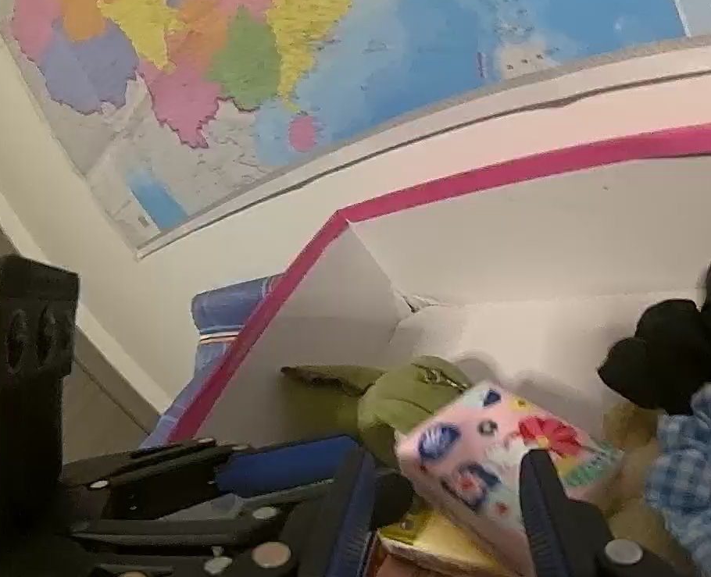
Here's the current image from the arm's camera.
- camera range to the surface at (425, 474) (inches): 6.2
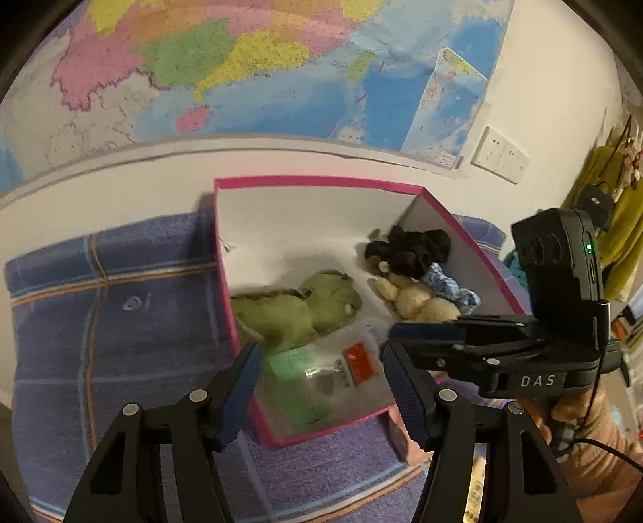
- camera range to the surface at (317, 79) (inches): 7.8
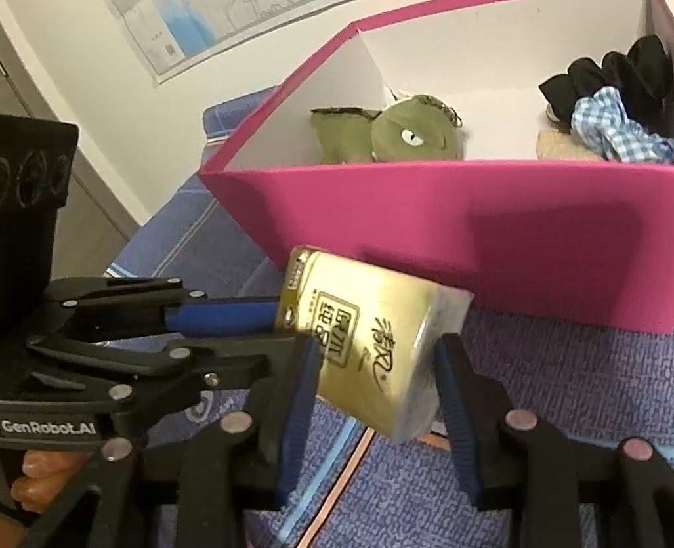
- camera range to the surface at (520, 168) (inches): 4.9
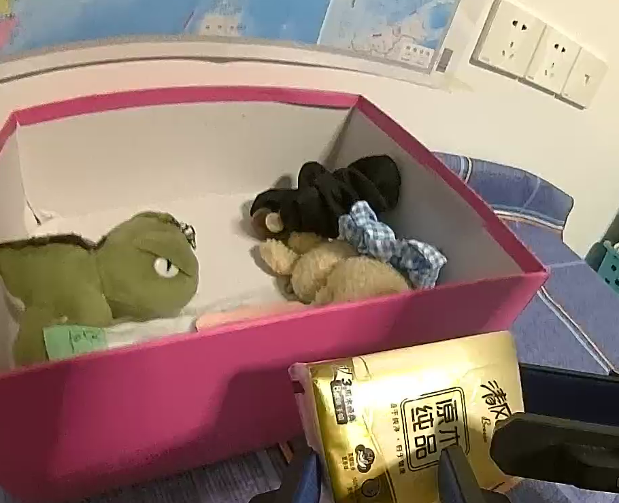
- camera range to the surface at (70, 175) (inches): 11.7
